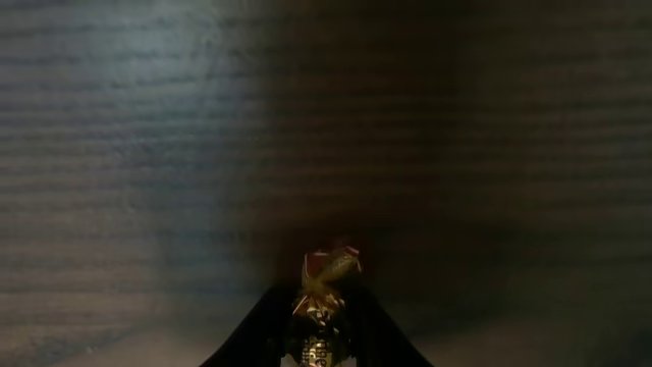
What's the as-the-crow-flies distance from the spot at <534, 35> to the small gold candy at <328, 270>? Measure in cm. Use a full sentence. distance from the spot at <534, 35> to the small gold candy at <328, 270> is roughly 7.2 cm
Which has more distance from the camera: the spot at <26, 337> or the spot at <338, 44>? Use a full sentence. Between the spot at <338, 44> and the spot at <26, 337>, the one lying at greater depth is the spot at <26, 337>.
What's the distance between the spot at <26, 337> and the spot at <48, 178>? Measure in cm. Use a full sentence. The spot at <48, 178> lies at a distance from the spot at <26, 337> of about 5.5 cm.
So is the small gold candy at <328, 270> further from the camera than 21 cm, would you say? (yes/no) No.
